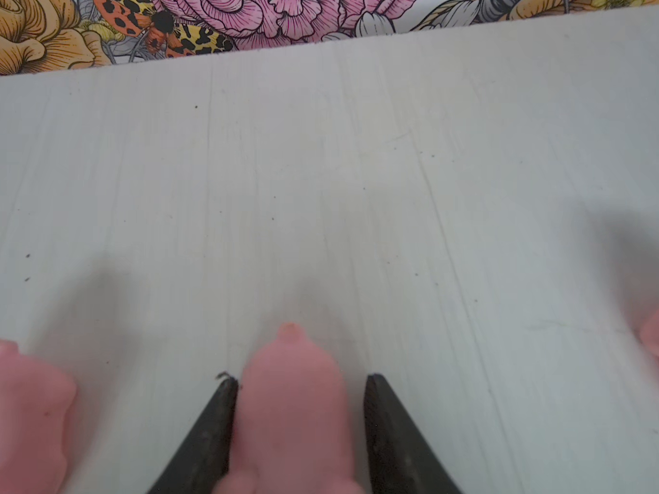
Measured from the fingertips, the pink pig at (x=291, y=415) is 0.7 inches away.
